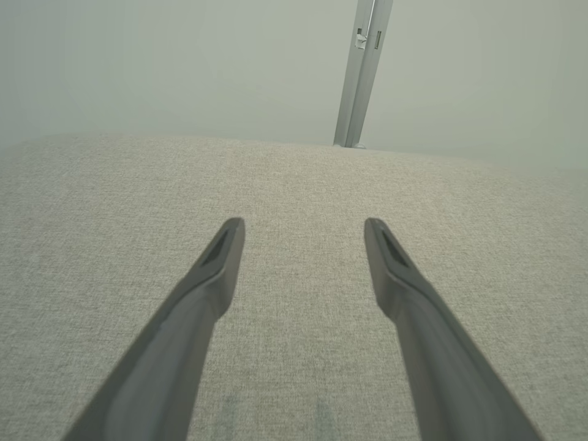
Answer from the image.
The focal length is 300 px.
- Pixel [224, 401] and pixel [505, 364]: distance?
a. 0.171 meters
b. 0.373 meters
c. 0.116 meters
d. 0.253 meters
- a
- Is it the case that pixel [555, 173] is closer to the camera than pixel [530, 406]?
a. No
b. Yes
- a
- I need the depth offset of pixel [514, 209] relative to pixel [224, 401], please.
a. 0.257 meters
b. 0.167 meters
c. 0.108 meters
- b
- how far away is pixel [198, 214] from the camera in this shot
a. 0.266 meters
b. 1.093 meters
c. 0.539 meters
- a
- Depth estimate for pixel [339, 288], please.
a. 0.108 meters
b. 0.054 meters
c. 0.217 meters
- c
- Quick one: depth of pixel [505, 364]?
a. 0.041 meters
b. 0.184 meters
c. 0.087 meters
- b
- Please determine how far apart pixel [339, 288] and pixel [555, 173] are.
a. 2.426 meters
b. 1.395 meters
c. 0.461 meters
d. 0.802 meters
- c
